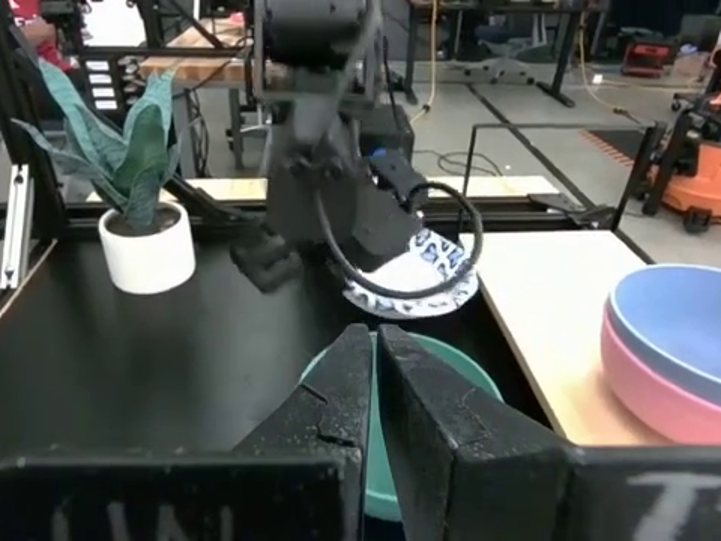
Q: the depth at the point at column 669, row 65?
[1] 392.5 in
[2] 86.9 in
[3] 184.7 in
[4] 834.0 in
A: 3
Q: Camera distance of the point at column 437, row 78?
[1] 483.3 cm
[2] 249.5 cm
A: 1
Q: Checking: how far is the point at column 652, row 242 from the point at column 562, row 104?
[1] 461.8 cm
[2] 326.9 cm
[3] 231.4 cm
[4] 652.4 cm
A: 3
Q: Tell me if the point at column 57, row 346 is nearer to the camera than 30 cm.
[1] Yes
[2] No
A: 2
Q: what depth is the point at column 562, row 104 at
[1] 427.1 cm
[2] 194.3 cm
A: 1
